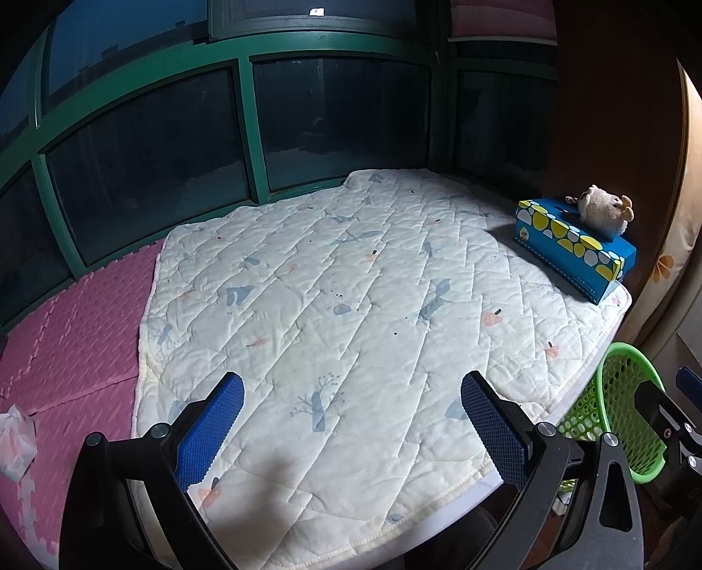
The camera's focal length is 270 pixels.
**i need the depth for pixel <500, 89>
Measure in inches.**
approx. 20.6 in

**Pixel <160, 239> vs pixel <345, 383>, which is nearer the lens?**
pixel <345, 383>

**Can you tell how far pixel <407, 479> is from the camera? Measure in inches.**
approx. 7.1 in

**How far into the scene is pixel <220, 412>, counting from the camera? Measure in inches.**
approx. 3.4 in

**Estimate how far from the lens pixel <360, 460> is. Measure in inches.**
approx. 7.8 in

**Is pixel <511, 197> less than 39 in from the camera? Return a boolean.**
true

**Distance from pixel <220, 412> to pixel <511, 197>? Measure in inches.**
approx. 32.7 in

